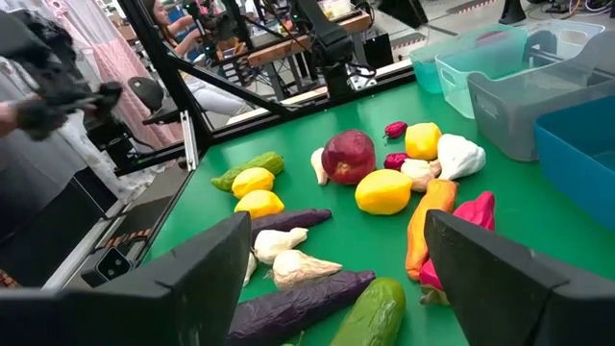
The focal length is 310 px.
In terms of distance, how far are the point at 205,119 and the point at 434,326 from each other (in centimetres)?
72.8

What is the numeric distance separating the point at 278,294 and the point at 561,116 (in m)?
0.346

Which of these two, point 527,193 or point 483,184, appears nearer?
point 527,193

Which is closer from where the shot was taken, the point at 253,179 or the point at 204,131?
the point at 253,179

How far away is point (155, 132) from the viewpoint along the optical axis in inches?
138.31

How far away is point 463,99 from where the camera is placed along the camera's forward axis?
487 millimetres

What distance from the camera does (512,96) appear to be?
0.456 metres

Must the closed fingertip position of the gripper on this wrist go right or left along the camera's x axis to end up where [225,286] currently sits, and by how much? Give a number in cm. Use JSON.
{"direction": "left", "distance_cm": 3.2}

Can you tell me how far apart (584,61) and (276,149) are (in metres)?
0.524

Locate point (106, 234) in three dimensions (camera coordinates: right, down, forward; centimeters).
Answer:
(-177.1, 55.4, 271.7)

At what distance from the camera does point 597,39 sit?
42.5cm

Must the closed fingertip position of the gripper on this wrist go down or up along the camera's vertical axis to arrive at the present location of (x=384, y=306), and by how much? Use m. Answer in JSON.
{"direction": "down", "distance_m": 0.087}

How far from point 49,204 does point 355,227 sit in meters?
3.116

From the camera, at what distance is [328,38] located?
2.190 ft

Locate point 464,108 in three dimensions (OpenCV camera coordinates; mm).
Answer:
(252, -102, 497)

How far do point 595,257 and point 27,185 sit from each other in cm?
329.9

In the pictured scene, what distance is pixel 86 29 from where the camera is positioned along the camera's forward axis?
3174 millimetres

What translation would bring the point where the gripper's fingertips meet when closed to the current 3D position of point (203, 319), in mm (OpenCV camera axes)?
(-34, 14, -40)

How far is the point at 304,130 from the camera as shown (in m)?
0.700

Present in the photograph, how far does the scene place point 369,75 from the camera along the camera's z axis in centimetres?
78.3

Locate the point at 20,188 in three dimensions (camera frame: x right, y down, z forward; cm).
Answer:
(-222.7, 13.1, 239.7)

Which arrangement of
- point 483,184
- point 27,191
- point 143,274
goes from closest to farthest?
1. point 143,274
2. point 483,184
3. point 27,191

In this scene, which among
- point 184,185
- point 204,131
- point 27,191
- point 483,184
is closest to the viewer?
point 483,184

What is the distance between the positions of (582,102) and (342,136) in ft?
0.876

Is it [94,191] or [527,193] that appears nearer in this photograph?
[527,193]

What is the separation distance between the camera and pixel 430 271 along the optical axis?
264mm

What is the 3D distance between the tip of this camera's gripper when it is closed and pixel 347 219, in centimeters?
29.8
